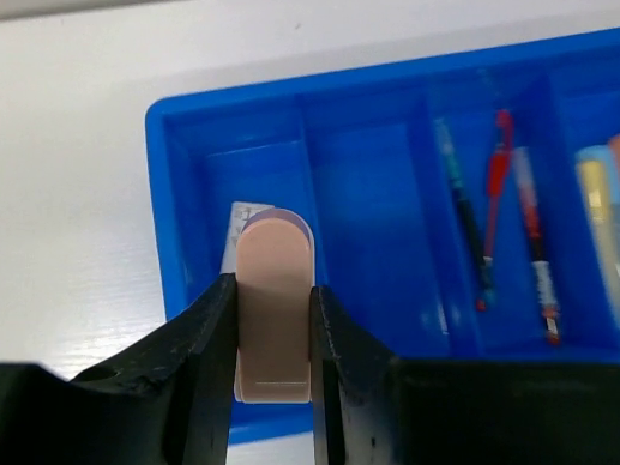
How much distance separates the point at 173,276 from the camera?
0.857ft

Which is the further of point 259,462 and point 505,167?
point 505,167

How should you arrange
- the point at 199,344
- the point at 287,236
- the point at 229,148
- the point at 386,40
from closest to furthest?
the point at 199,344, the point at 287,236, the point at 229,148, the point at 386,40

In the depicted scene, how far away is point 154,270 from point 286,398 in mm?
225

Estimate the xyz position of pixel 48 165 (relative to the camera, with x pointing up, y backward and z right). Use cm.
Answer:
(5.1, -35.3, -20.1)

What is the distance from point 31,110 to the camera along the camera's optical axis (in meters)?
0.359

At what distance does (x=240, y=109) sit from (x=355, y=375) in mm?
238

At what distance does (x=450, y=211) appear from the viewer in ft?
0.964

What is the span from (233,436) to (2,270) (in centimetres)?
22.5

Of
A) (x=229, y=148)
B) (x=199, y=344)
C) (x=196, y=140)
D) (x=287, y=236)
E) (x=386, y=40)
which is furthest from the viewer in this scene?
(x=386, y=40)

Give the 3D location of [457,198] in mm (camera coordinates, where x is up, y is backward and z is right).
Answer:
(25, -343, 106)

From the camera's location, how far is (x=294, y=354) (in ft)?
0.466

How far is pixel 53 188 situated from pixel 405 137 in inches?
10.62

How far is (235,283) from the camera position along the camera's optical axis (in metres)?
0.138

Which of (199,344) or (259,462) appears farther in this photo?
(259,462)

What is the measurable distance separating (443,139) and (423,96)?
5.4 centimetres

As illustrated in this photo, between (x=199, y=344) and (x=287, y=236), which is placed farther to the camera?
(x=287, y=236)

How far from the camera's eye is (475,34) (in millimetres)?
376

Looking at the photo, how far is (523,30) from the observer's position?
37.7cm

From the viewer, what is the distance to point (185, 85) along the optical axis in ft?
1.197

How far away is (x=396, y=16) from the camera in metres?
0.377

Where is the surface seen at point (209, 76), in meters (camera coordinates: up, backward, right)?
(0.122, -0.366, -0.079)

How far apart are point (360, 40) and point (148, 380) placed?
0.356 meters
